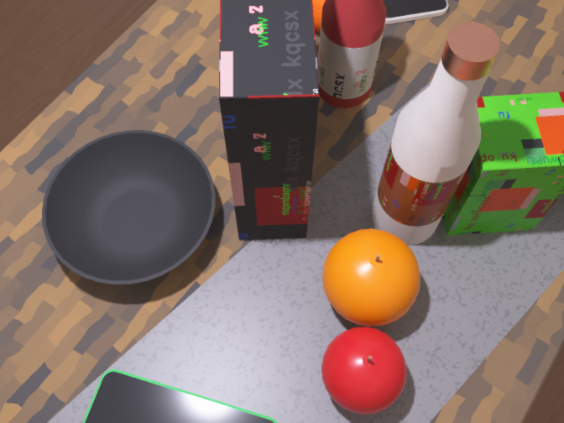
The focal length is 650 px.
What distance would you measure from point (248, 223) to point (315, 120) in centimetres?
15.8

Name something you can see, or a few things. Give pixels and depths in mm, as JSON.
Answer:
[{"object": "bowl", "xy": [128, 206], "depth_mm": 584}, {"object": "box", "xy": [268, 112], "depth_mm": 399}, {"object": "bottle", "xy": [436, 138], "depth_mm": 433}]

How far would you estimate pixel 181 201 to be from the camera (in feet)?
1.91

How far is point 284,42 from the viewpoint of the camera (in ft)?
1.32

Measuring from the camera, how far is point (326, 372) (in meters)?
0.48

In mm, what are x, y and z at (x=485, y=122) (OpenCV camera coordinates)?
(153, -67, 489)

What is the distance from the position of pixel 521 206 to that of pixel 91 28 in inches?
59.99

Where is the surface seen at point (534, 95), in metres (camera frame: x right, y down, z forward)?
(0.194, -0.090, 0.500)

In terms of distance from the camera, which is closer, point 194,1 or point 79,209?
point 79,209

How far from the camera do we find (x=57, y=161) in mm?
609

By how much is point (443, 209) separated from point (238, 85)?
220 millimetres

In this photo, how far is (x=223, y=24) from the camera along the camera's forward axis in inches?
16.07

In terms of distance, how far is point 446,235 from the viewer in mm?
575

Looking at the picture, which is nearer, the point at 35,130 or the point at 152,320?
the point at 152,320

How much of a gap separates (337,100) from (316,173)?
7.8 cm

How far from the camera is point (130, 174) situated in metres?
0.59

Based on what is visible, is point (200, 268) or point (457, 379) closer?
point (457, 379)

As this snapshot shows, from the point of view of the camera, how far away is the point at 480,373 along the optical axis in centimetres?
52.3
